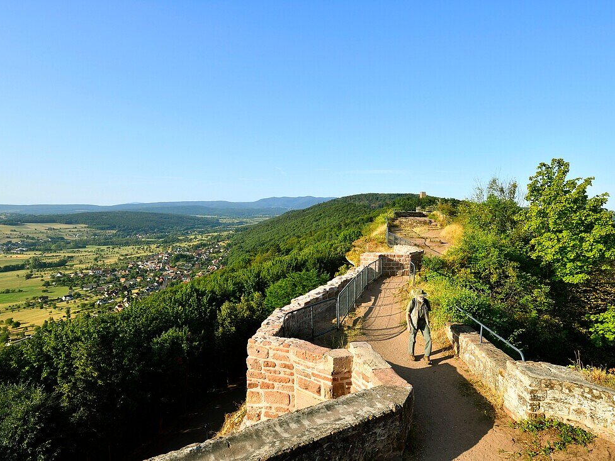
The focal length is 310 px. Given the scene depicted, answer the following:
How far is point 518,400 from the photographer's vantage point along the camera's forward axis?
493 centimetres

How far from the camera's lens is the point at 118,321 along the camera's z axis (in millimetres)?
16746

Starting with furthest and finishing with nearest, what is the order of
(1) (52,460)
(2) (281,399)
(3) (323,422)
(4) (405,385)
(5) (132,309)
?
(5) (132,309) > (1) (52,460) > (2) (281,399) > (4) (405,385) > (3) (323,422)

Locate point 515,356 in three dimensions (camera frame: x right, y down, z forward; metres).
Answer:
(5.53, 3.36, 8.34)

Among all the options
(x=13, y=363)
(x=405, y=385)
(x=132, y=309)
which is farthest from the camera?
(x=132, y=309)

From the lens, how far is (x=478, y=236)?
506 inches

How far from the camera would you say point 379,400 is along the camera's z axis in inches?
157

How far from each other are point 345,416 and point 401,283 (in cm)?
1010

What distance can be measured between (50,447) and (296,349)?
35.7 feet

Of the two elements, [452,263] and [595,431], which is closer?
[595,431]

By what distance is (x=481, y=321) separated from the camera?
26.3ft

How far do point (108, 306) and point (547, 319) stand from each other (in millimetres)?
36700

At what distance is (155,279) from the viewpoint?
190 feet

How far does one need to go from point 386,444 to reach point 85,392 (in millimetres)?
13210

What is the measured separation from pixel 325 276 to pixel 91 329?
35.6ft

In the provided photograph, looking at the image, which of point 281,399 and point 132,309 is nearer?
point 281,399

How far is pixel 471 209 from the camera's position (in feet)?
69.7

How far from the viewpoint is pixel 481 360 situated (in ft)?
20.2

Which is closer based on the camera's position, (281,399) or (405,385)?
(405,385)

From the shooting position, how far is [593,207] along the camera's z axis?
14.0m

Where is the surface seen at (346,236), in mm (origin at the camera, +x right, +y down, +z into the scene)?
(3698, 627, 29651)

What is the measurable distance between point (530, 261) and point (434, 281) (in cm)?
650

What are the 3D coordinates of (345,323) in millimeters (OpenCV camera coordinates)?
(1097, 2715, 9086)
